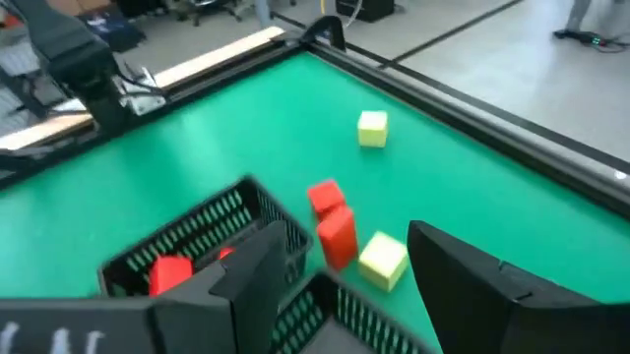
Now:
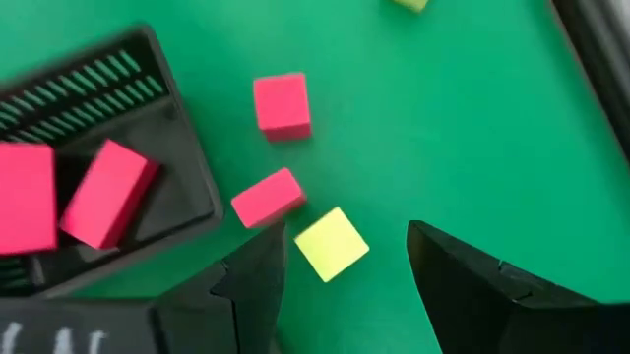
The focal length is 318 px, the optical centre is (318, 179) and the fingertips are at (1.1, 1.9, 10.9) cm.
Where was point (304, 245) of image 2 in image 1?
[366, 258]
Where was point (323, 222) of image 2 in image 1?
[373, 241]
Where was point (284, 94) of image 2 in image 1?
[326, 190]
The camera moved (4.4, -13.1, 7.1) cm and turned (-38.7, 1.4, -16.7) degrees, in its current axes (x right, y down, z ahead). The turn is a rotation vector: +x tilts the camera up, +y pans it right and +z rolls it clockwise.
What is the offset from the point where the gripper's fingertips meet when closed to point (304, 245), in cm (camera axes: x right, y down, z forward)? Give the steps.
Same point in image 1: (366, 258)
Lens distortion: small
Corrected for the turn = (366, 258) rotated by (38.7, -1.4, 16.7) degrees = (368, 47)
Parallax in y = 47 - 245 = -198 px
Pixels from centre = 47 - 179 = -132 px
Depth = (focal length * move down - pixels from centre * move ahead) / parallax = (318 * (-13.1) - (-132) * 7.1) / (-198) = (-4165.8 - (-937.2)) / (-198) = -3228.6 / (-198) = 16.3 cm
Right of the camera = (x - centre x) * depth / focal length = (304 - 318) * 16.3 / 318 = -0.7 cm
Down from the camera = (y - centre y) * depth / focal length = (245 - 179) * 16.3 / 318 = 3.4 cm
From the fingertips = (right, down, depth) - fingertips = (-0.7, 3.4, 16.3) - (1.1, 1.9, 10.9) = (-1.8, 1.5, 5.4) cm
Would closing now pinch that exact spot? no
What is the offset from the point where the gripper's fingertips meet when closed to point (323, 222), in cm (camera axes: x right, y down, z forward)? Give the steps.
Same point in image 1: (373, 241)
Lens distortion: small
Corrected for the turn = (373, 241) rotated by (38.7, -1.4, 16.7) degrees = (382, 30)
Parallax in y = 30 - 222 = -192 px
Pixels from centre = 30 - 179 = -149 px
Depth = (focal length * move down - pixels from centre * move ahead) / parallax = (318 * (-13.1) - (-149) * 7.1) / (-192) = (-4165.8 - (-1057.9)) / (-192) = -3107.9 / (-192) = 16.2 cm
Right of the camera = (x - centre x) * depth / focal length = (323 - 318) * 16.2 / 318 = 0.3 cm
Down from the camera = (y - centre y) * depth / focal length = (222 - 179) * 16.2 / 318 = 2.2 cm
From the fingertips = (right, down, depth) - fingertips = (0.3, 2.2, 16.2) - (1.1, 1.9, 10.9) = (-0.8, 0.3, 5.3) cm
Would closing now pinch that exact spot? no
